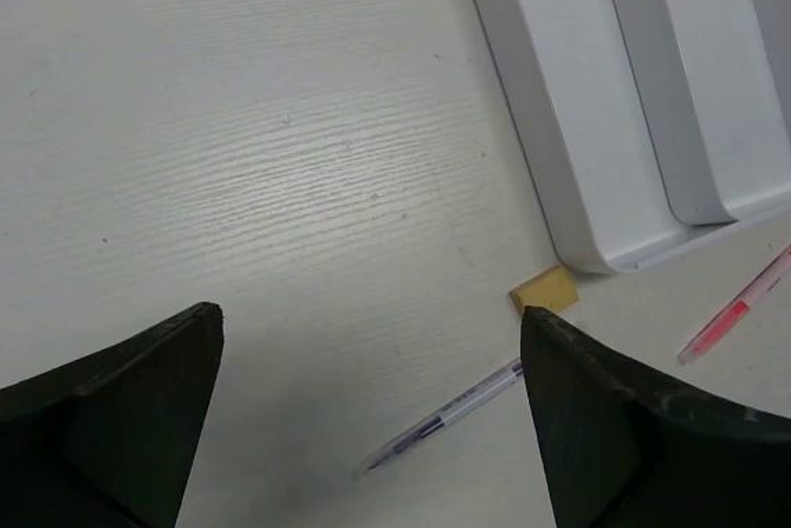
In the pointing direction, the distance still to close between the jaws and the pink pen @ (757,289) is 0.124 m.
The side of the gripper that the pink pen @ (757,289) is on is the right.
